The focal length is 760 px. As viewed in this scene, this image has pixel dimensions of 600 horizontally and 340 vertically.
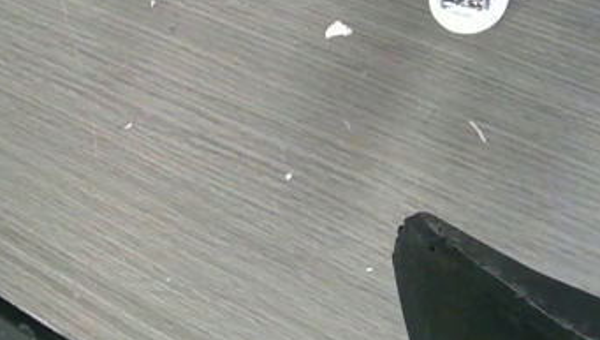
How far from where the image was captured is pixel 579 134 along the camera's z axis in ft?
0.934

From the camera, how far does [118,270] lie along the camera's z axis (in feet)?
1.167

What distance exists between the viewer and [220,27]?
0.316 metres

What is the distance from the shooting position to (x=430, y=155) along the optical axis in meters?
0.302

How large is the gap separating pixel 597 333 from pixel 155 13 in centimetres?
26.7

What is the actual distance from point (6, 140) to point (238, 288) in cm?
13.7

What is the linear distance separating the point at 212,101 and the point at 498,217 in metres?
0.123

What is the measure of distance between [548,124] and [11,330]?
0.901ft

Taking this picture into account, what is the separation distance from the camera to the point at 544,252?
29.6 centimetres

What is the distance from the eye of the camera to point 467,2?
0.277 m

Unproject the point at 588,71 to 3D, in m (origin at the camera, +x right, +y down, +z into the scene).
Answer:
(0.098, -0.035, 0.279)

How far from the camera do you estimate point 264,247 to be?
13.01 inches

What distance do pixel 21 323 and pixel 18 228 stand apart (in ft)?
0.172

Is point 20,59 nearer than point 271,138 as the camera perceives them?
No

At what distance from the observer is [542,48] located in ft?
0.926

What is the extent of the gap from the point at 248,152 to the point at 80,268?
0.109m

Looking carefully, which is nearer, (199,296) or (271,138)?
(271,138)

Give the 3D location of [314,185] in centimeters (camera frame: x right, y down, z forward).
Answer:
(0.4, 0.6, 31.8)

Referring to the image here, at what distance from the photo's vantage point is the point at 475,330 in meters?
0.114

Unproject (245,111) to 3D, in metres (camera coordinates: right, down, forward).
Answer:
(-0.024, -0.025, 0.321)
